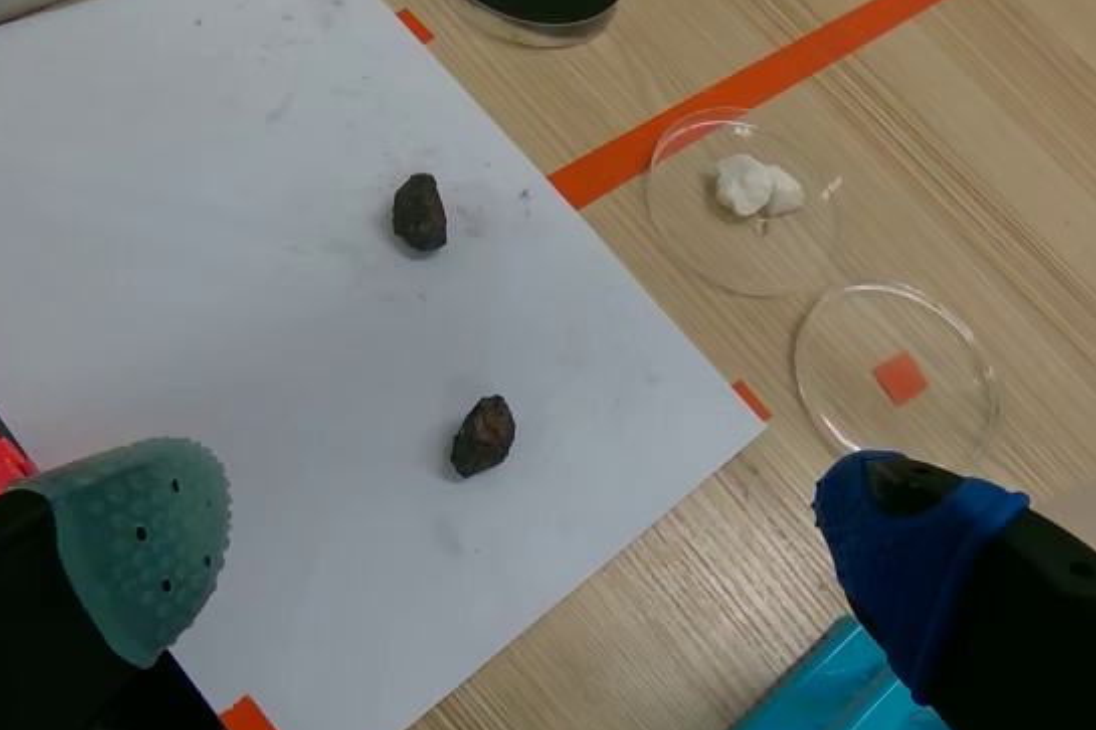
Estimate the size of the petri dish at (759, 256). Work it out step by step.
Real size ≈ 9.1 cm
Edges: (657, 149), (831, 268)
Size in pixels = √((831 - 657)² + (268 - 149)²) = 211 px
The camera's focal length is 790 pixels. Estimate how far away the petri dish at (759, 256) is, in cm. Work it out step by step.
Depth = focal length · real size / size in pixels = 790 · 9.1 / 211 = 34.1 cm
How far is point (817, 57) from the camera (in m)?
0.38
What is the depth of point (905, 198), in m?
0.36
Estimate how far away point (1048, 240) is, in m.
0.36
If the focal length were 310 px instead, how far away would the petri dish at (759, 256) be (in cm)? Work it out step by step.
Depth = focal length · real size / size in pixels = 310 · 9.1 / 211 = 13.4 cm
